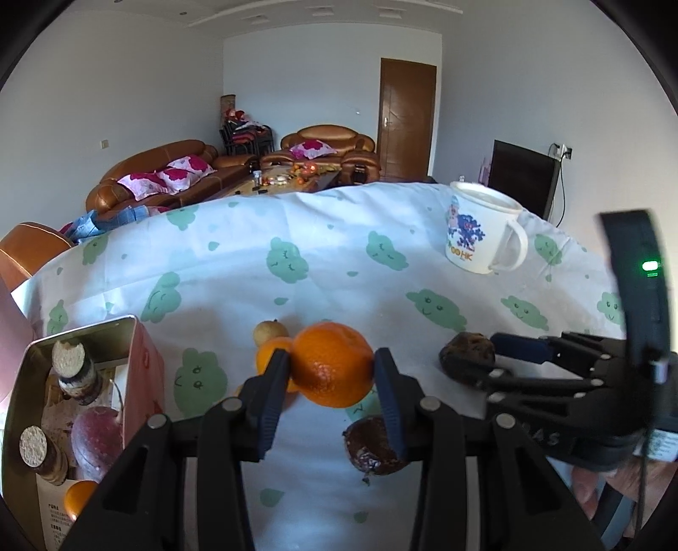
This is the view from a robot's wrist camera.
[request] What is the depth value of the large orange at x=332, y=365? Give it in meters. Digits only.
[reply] 0.111
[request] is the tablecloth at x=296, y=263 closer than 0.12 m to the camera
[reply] No.
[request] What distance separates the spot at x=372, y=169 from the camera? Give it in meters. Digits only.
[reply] 2.946
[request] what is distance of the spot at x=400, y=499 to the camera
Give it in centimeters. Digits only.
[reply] 10.6
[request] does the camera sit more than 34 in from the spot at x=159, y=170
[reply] Yes.
